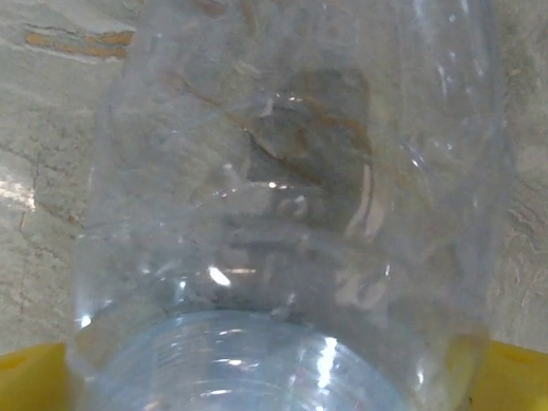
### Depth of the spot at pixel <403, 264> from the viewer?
Around 11.7 cm.

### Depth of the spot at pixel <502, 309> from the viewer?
Around 13.7 cm.

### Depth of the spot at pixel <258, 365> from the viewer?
Around 7.9 cm.

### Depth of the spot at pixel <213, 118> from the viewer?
Around 9.7 cm.

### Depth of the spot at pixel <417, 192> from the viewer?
Around 11.3 cm.

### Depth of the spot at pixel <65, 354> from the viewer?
Around 8.8 cm.

